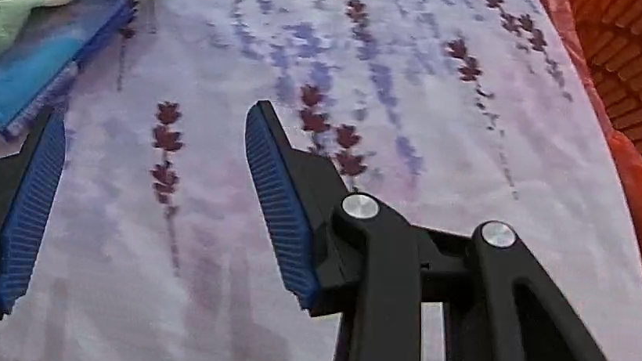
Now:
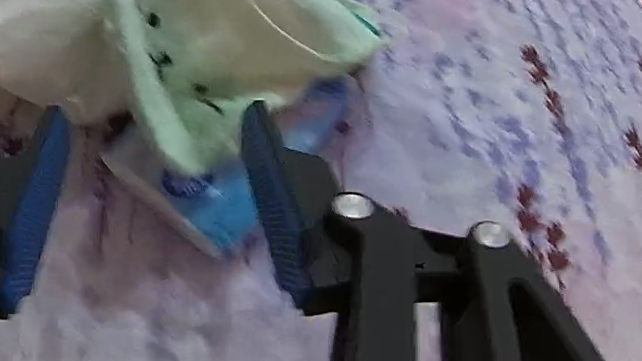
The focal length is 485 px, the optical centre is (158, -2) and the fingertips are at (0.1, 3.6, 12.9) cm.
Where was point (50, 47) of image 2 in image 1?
out of view
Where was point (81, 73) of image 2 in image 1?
out of view
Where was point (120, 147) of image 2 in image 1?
out of view
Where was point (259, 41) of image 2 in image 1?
out of view
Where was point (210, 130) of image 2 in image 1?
out of view
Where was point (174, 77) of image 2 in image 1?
out of view
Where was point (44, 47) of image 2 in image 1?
out of view
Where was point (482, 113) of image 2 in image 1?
[271, 20]
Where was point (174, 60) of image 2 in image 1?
out of view
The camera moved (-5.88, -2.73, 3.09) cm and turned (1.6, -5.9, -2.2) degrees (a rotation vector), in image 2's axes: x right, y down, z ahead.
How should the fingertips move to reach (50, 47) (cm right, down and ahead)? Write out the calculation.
In image 1: out of view, so can't triangulate
Estimated depth ≈ 15.5 cm
Right of the camera = (x - centre x) × depth / focal length = (50 - 158) × 15.5 / 485 = -3.5 cm
Down from the camera = (y - centre y) × depth / focal length = (47 - (-2)) × 15.5 / 485 = 1.6 cm
Offset = (right, down, depth) - fingertips = (-3.5, 1.6, 15.5) - (0.1, 3.6, 12.9) = (-3.6, -2.0, 2.6) cm
If I closed now, would that point be between the fingertips? no
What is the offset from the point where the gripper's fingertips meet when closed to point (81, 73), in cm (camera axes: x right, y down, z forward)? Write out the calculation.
In image 1: out of view, so can't triangulate
Estimated depth ≈ 15.5 cm
Right of the camera = (x - centre x) × depth / focal length = (81 - 158) × 15.5 / 485 = -2.5 cm
Down from the camera = (y - centre y) × depth / focal length = (73 - (-2)) × 15.5 / 485 = 2.4 cm
Offset = (right, down, depth) - fingertips = (-2.5, 2.4, 15.5) - (0.1, 3.6, 12.9) = (-2.6, -1.2, 2.6) cm
If I closed now, would that point be between the fingertips? no
